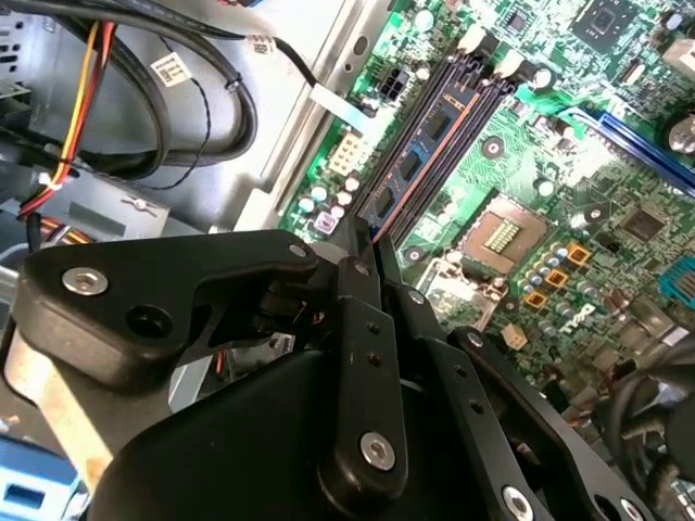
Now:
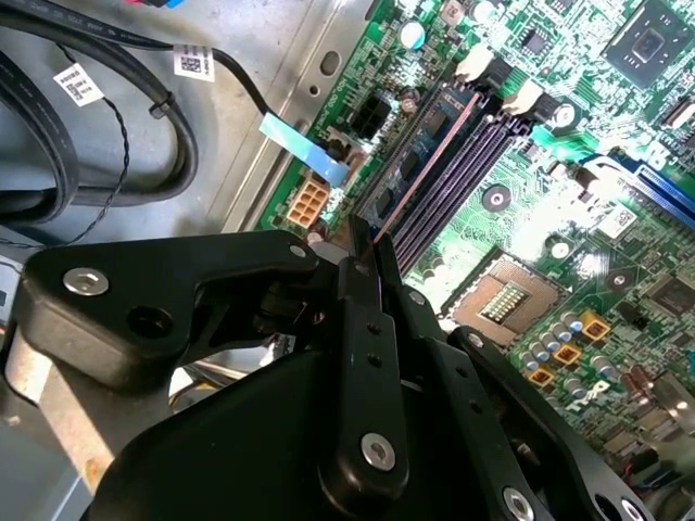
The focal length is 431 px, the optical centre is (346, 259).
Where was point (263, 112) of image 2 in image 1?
[312, 84]
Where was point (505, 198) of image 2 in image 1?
[499, 147]
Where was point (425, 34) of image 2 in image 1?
[433, 19]
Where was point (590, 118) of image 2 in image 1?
[563, 80]
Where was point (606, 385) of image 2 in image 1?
[592, 308]
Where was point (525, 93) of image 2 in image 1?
[509, 60]
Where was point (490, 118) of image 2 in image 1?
[485, 82]
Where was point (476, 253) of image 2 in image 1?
[478, 194]
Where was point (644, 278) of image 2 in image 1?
[616, 211]
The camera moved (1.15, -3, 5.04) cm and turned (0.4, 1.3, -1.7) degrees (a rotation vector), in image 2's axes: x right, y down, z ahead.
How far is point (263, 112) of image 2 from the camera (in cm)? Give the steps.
In image 1: (312, 84)
Lens distortion: small
With the camera's turn undone = (312, 84) rotated by (-0.4, -1.3, 1.7) degrees = (307, 86)
Parallax in x = 307 − 263 = 44 px
Pixels from centre = 307 − 346 = -39 px
Depth = (focal length × move right − pixels from centre × move ahead) / parallax = (431 × 1.15 − (-39) × 5.04) / 44 = (495.65 − (-196.56)) / 44 = 692.21 / 44 = 15.7 cm
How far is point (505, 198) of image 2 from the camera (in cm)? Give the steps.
In image 1: (499, 147)
Lens distortion: small
With the camera's turn undone = (499, 147) rotated by (-0.4, -1.3, 1.7) degrees = (491, 155)
Parallax in y = 155 − 198 = -43 px
Pixels from centre = 155 − 259 = -104 px
Depth = (focal length × move down − pixels from centre × move ahead) / parallax = (431 × (-3) − (-104) × 5.04) / (-43) = (-1293 − (-524.16)) / (-43) = -768.84 / (-43) = 17.9 cm
